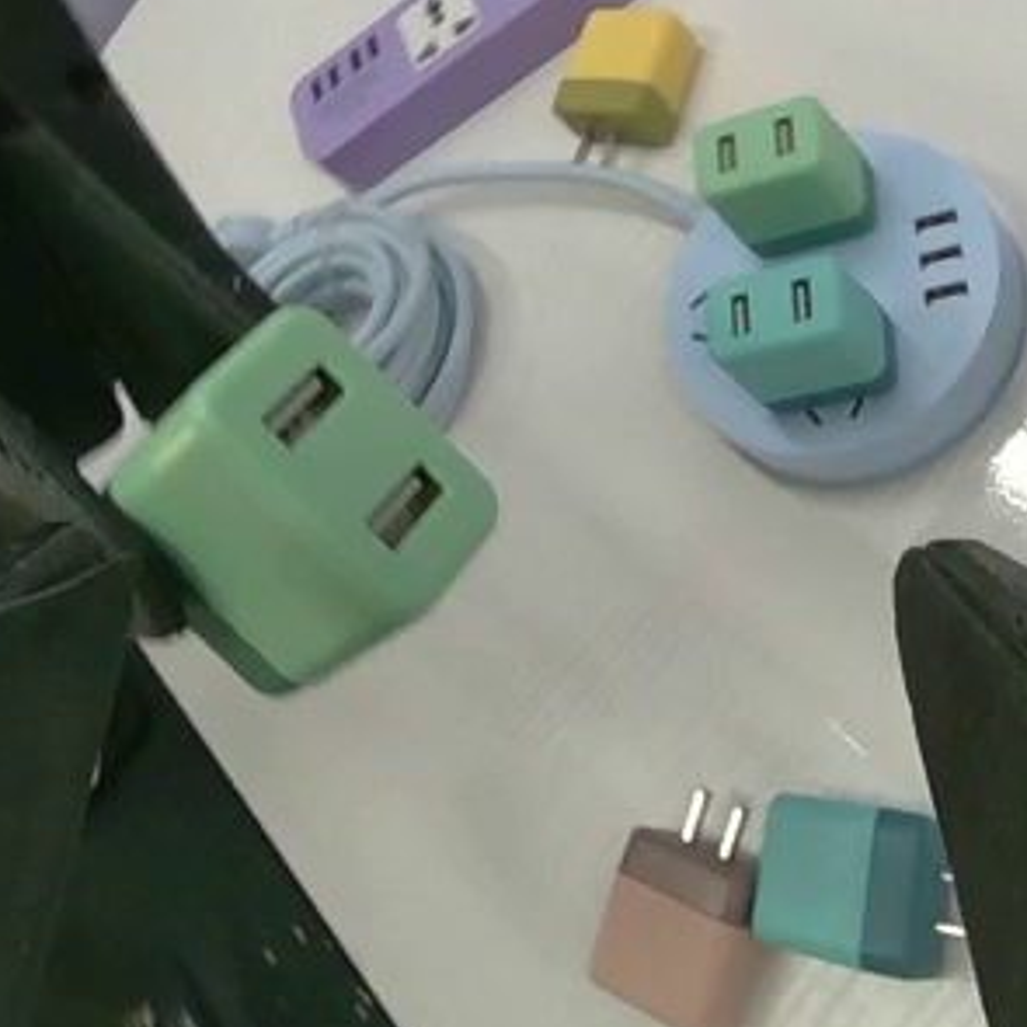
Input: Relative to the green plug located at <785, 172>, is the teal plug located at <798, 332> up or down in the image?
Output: down
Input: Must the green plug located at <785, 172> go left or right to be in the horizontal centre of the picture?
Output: left
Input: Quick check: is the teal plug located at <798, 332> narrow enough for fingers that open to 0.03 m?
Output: nope
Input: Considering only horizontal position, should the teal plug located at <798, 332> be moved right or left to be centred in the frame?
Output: left
